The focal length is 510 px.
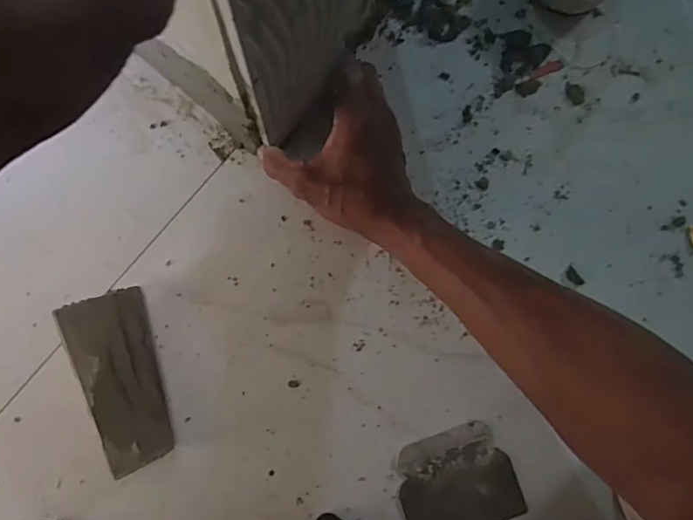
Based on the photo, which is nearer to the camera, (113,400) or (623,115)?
(113,400)

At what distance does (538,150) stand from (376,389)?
278 millimetres

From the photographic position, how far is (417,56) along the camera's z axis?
50.1 centimetres

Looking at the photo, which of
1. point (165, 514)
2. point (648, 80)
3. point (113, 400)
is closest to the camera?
point (113, 400)

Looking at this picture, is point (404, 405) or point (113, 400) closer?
point (113, 400)

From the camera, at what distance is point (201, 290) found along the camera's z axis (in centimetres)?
47.8

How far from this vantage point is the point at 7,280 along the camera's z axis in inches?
17.97

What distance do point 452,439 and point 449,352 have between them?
0.270 ft

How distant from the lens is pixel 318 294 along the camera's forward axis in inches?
19.09

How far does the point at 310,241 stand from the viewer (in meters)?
0.485

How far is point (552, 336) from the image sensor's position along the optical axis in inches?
12.73

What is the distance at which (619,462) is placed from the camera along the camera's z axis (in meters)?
0.287

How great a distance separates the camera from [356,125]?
15.95 inches

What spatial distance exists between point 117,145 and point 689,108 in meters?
0.551

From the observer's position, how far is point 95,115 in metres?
0.467

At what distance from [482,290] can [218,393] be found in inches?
10.56

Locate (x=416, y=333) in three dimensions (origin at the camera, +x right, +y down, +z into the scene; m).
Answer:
(0.065, 0.070, 0.493)

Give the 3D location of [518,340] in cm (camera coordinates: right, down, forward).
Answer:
(10.9, 5.1, 33.6)

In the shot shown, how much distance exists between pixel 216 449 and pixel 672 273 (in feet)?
1.532

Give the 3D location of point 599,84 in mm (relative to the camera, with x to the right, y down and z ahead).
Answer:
(243, -171, 513)

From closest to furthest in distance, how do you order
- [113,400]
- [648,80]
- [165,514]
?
[113,400] → [165,514] → [648,80]

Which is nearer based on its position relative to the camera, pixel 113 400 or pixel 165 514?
pixel 113 400

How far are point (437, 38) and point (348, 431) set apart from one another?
1.276 ft
